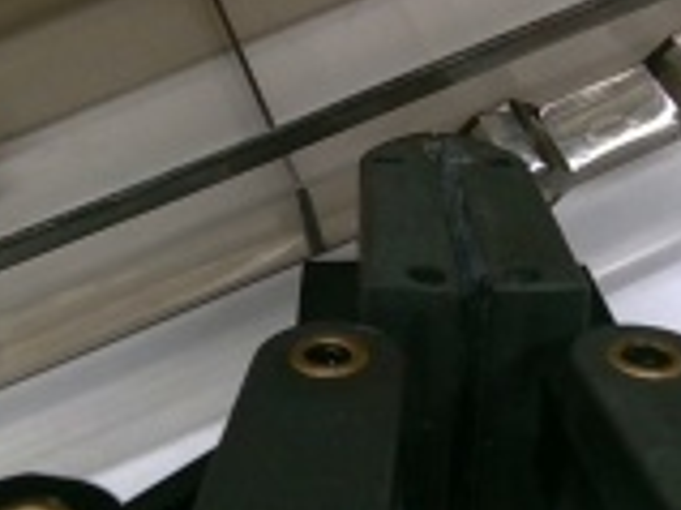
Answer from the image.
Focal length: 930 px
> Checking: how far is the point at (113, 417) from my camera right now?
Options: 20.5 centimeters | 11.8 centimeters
11.8 centimeters
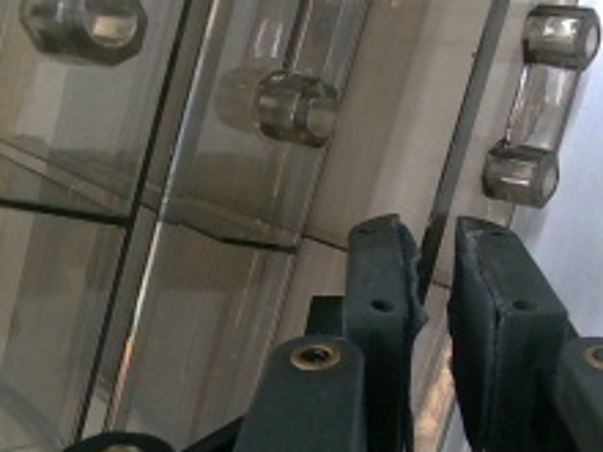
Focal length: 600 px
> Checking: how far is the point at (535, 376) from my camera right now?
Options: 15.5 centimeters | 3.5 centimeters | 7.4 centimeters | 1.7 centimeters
7.4 centimeters
